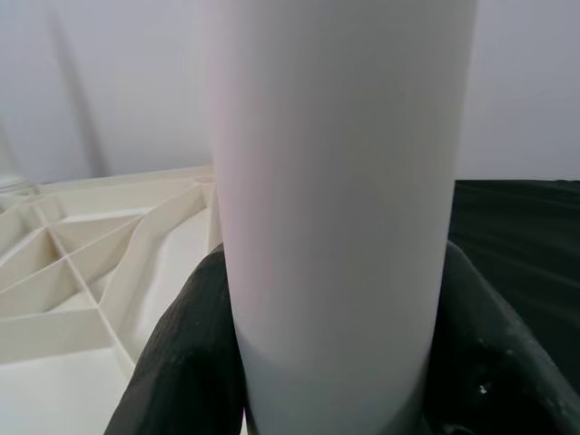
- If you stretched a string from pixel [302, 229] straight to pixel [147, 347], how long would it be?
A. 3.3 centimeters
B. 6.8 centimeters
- A
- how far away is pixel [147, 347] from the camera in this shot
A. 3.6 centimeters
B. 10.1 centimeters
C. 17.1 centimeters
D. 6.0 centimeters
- D
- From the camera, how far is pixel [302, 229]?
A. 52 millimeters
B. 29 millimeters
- A
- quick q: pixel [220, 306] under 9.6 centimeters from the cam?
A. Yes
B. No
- A
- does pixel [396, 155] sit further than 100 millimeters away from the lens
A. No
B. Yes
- A
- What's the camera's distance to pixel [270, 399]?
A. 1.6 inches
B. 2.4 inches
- B
